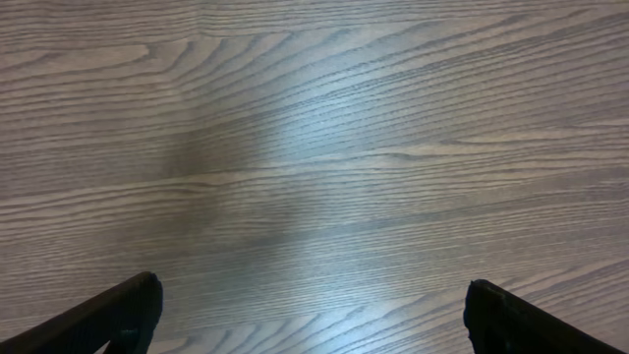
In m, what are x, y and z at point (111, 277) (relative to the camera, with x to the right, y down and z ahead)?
(-0.196, 0.096, 0.304)

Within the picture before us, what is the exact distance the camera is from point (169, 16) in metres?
0.284

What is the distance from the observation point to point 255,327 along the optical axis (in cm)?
32.7

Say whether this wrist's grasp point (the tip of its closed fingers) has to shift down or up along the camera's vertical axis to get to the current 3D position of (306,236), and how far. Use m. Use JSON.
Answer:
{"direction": "down", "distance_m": 0.025}

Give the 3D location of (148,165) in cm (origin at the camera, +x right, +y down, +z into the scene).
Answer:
(-15.6, -1.2, 29.7)

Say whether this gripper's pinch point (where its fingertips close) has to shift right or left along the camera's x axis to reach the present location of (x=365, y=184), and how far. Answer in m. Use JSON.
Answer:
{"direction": "right", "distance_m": 0.051}

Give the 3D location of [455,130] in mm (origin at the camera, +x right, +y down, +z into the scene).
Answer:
(145, -50, 331)

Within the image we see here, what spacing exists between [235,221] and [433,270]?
218 millimetres

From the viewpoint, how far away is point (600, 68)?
343 millimetres

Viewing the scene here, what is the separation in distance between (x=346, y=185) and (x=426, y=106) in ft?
0.373

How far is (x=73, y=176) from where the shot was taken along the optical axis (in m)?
0.289

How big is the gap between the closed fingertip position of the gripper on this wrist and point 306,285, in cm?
24.7

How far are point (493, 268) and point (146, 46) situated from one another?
16.56 inches

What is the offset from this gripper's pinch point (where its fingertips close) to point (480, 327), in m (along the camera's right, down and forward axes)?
(0.046, 0.008, -0.008)

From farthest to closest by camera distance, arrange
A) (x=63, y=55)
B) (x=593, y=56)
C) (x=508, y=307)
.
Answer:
1. (x=593, y=56)
2. (x=63, y=55)
3. (x=508, y=307)

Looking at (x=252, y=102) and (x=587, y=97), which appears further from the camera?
(x=587, y=97)

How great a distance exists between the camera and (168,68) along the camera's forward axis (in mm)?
289

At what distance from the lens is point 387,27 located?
1.015 feet

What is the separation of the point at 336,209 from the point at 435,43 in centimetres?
19.4

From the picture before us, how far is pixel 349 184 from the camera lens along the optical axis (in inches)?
12.71

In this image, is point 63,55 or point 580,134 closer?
point 63,55

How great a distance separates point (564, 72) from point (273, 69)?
309 mm

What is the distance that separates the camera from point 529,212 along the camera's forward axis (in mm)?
353

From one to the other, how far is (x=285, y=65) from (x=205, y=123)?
0.304 feet

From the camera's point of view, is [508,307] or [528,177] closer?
[508,307]

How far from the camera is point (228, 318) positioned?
0.323 m

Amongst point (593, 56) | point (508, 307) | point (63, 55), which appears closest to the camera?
point (508, 307)
